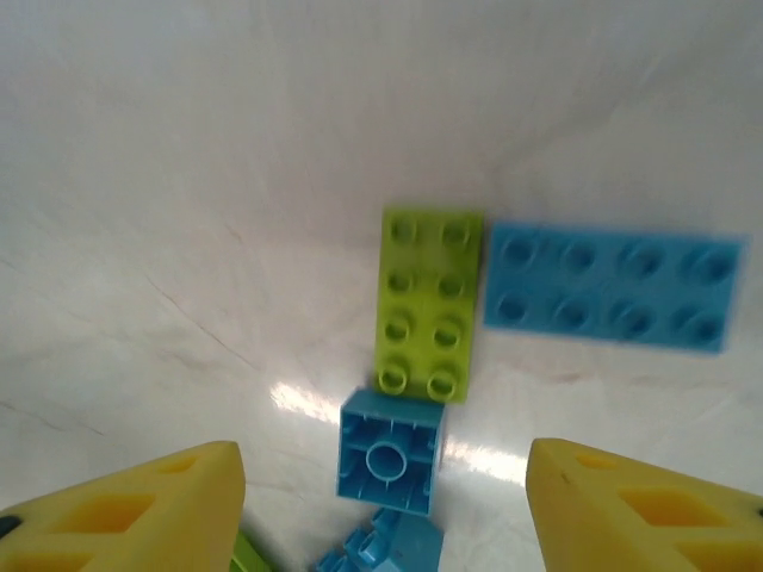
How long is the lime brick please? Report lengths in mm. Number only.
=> 62
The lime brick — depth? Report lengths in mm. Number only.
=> 150
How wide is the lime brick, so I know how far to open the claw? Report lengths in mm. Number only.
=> 31
